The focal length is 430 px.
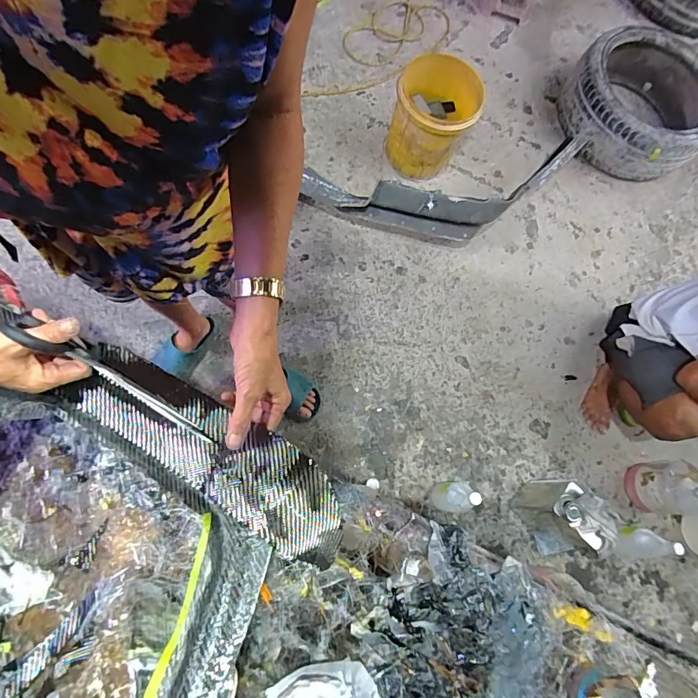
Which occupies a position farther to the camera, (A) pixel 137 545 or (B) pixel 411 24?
(B) pixel 411 24

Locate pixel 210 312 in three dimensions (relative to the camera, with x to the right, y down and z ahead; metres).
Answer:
(-0.448, -0.119, 1.399)

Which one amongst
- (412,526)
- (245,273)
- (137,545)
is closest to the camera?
(245,273)

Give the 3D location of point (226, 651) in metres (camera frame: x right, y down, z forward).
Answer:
(-0.104, 0.257, 0.367)

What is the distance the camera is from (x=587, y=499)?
3.784 ft

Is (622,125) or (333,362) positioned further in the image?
(622,125)

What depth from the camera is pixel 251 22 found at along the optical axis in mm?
265

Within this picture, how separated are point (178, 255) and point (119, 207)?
7.92 inches

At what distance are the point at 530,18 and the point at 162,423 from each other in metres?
2.652

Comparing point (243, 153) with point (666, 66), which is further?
point (666, 66)

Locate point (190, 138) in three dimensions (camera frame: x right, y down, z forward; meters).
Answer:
(-0.123, -0.163, 0.335)

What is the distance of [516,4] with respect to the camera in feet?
6.927

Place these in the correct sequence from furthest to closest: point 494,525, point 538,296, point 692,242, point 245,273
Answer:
1. point 692,242
2. point 538,296
3. point 494,525
4. point 245,273

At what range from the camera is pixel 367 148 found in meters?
1.740

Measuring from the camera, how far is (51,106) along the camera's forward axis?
276mm

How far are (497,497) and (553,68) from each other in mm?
2075

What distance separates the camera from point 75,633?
0.499 meters

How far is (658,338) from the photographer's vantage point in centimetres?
132.9

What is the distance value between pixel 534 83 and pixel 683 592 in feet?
7.076

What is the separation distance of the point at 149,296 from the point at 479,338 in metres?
1.170

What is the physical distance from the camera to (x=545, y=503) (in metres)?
1.369

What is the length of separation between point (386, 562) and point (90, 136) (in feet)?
1.846

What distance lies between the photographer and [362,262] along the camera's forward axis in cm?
156.0
